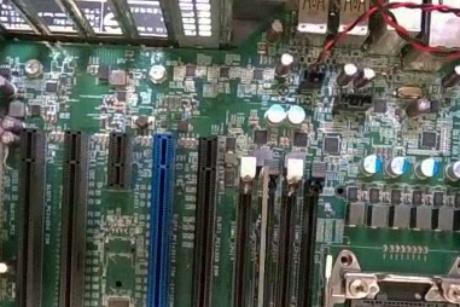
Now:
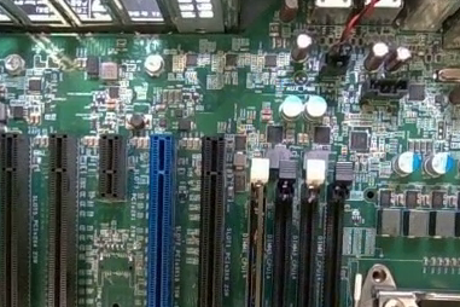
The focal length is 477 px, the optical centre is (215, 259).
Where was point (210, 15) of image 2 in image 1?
[209, 34]
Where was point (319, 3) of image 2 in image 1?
[300, 28]
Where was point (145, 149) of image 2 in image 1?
[148, 146]
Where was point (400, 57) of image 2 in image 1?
[366, 76]
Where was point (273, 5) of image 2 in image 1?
[261, 27]
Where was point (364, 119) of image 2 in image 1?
[335, 126]
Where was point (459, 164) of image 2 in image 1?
[414, 167]
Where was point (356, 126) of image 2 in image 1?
[329, 132]
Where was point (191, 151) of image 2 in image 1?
[188, 149]
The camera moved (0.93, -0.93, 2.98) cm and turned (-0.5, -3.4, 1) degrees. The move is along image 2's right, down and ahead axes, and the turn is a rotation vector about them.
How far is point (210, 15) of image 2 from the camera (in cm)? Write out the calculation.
Same point in image 1: (209, 34)
Lens distortion: small
Corrected for the turn = (209, 34) rotated by (0.5, 3.4, -1) degrees = (233, 29)
Shift in x = 233 - 210 = 23 px
Pixels from centre = 233 - 215 = 18 px
Depth = (focal length * move right - pixels from centre * move ahead) / shift = (477 * 0.93 - 18 * 2.98) / 23 = (443.61 - 53.64) / 23 = 389.97 / 23 = 17.0 cm
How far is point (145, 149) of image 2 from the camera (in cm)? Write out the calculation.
Same point in image 1: (148, 146)
Lens distortion: small
Corrected for the turn = (148, 146) rotated by (0.5, 3.4, -1) degrees = (175, 143)
Shift in x = 175 - 145 = 30 px
Pixels from centre = 175 - 215 = -40 px
Depth = (focal length * move right - pixels from centre * move ahead) / shift = (477 * 0.93 - (-40) * 2.98) / 30 = (443.61 - (-119.2)) / 30 = 562.81 / 30 = 18.8 cm
